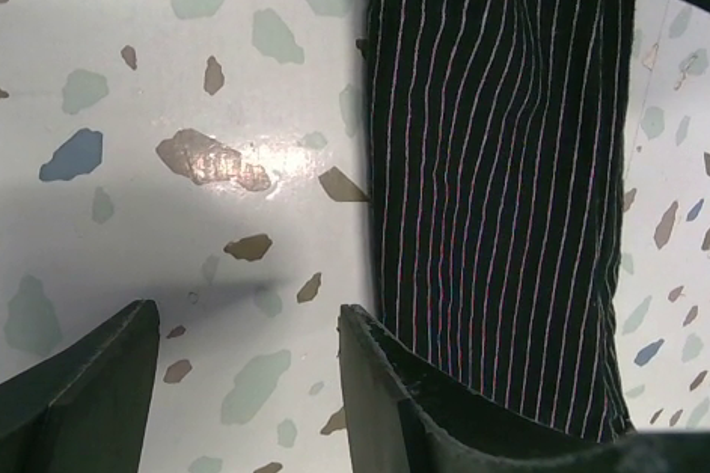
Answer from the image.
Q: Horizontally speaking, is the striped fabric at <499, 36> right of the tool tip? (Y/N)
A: Y
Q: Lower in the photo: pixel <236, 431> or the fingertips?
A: pixel <236, 431>
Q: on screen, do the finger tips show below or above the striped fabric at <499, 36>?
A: below
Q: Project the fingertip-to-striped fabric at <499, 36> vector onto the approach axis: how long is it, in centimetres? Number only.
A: 6.8
